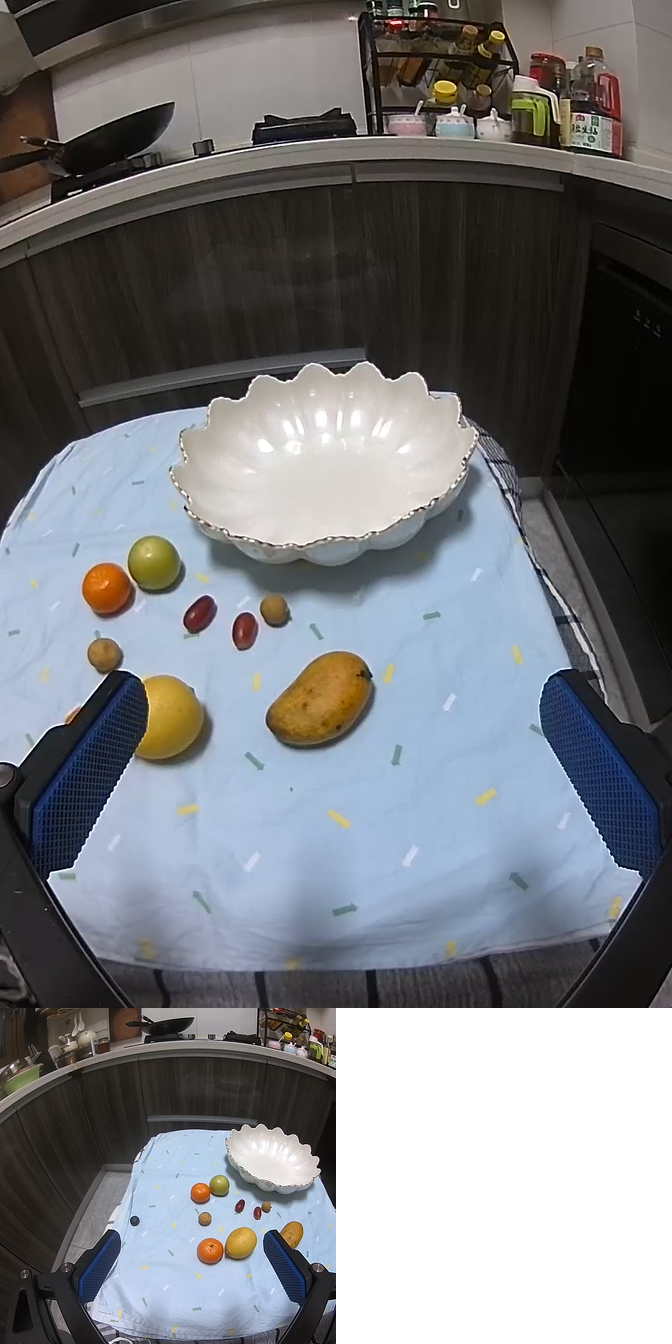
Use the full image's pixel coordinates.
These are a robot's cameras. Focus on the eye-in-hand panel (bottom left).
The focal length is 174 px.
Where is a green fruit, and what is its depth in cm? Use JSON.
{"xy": [219, 1185], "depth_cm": 39.0}
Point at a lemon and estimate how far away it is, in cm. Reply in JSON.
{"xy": [240, 1242], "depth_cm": 27.3}
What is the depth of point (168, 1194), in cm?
41.2
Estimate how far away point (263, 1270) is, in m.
0.274
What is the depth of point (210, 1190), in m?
0.407
